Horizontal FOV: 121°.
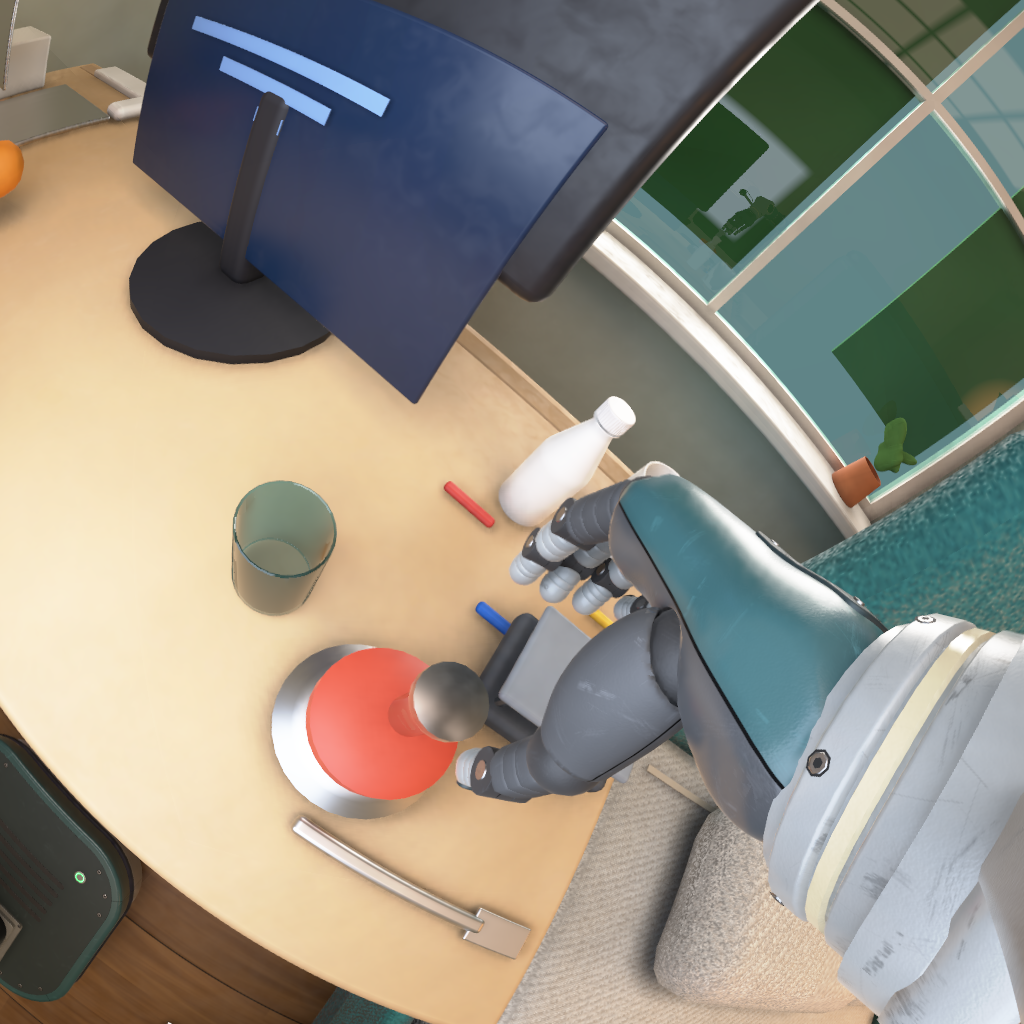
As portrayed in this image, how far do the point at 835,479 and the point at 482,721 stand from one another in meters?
1.13

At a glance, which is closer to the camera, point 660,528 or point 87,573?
point 660,528

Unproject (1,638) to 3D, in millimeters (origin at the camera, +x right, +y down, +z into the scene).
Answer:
(-344, 85, 186)

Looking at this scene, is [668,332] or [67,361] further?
[668,332]

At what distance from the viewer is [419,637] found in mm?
370

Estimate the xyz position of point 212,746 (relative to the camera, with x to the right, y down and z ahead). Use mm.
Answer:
(-195, 153, 248)

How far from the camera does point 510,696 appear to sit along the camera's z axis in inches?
12.31

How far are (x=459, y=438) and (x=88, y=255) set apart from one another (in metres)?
0.50

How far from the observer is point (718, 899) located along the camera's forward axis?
0.49 m

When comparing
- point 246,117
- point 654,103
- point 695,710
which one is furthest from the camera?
point 246,117

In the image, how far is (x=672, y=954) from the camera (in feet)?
1.48

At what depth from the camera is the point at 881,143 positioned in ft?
1.83

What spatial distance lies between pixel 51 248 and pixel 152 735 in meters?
0.54

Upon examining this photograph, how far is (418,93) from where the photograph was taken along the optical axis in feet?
0.78

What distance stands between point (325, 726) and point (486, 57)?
407mm

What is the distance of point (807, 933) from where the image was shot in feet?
1.55

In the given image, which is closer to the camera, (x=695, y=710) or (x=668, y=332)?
(x=695, y=710)

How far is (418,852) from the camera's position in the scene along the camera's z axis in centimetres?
28.1

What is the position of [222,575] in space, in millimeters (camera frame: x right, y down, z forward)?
(-211, 46, 307)

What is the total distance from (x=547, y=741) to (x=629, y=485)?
7.5 cm

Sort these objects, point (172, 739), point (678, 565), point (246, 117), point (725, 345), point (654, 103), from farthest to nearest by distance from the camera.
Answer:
point (725, 345), point (246, 117), point (172, 739), point (654, 103), point (678, 565)

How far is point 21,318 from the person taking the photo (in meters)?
0.27

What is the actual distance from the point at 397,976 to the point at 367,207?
0.56 metres
